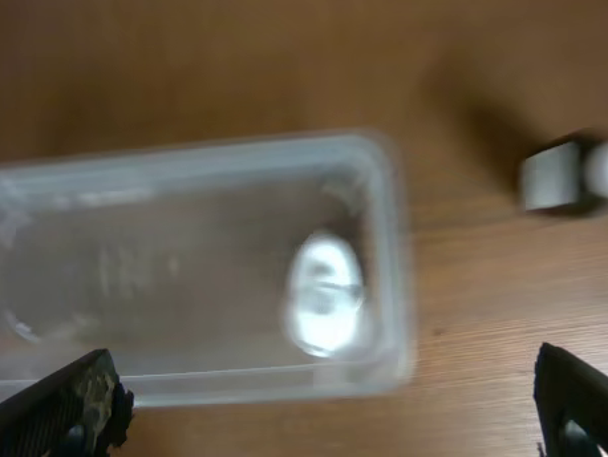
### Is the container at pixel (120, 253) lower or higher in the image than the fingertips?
higher

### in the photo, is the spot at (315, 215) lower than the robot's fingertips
no

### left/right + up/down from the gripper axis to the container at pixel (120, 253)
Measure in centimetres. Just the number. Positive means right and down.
(-15.0, 9.5)

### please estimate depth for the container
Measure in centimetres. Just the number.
33.7

